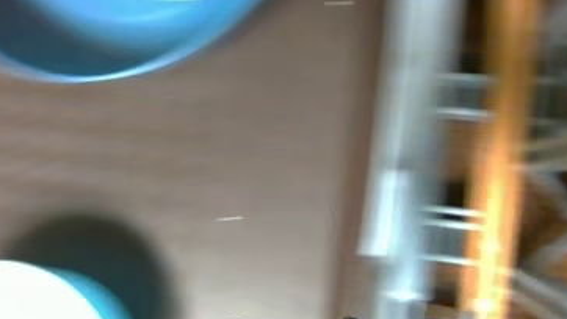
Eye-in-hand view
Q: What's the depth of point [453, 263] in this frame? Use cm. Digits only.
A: 22.7
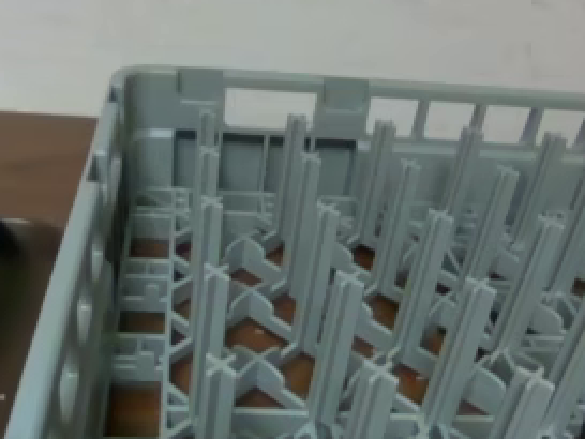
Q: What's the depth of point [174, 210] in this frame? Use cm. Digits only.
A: 44.3
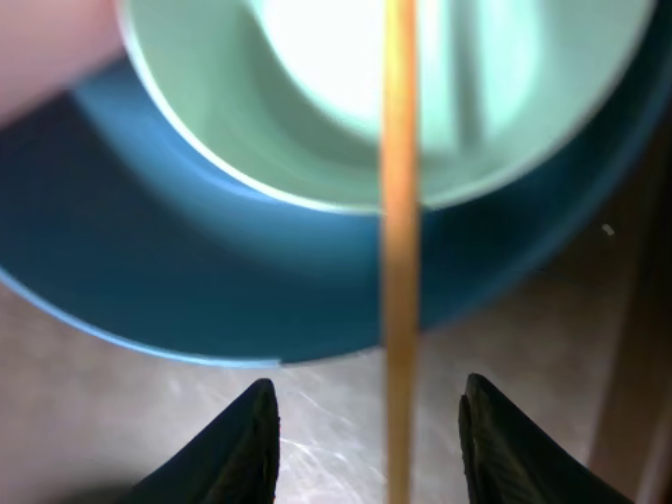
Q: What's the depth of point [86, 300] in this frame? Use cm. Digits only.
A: 11.5
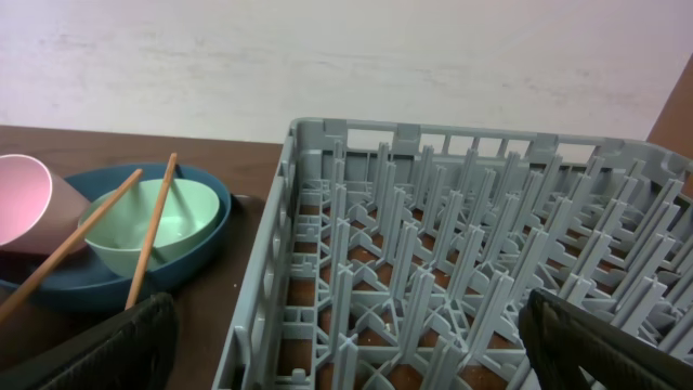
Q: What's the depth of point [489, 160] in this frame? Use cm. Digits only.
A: 44.5
